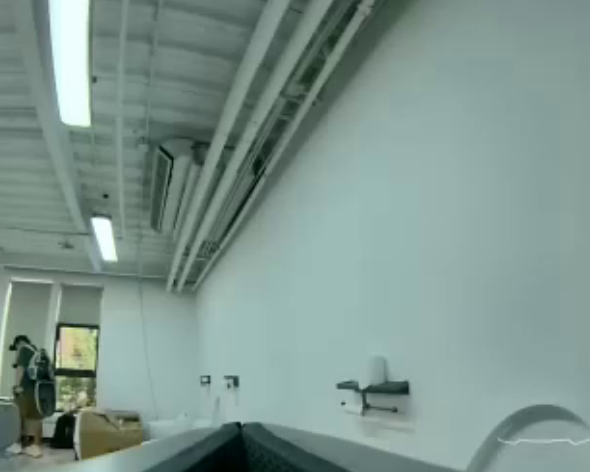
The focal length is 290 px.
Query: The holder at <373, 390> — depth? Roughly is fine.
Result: About 1.04 meters
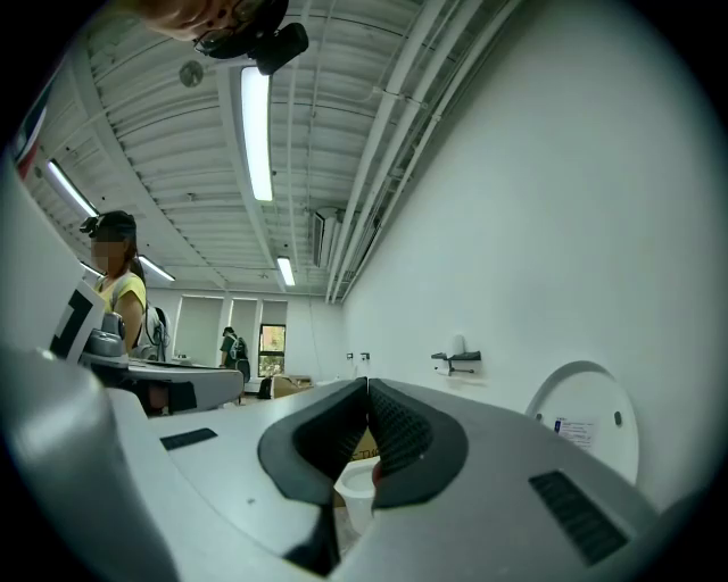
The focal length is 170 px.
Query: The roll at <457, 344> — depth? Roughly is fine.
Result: About 0.93 meters
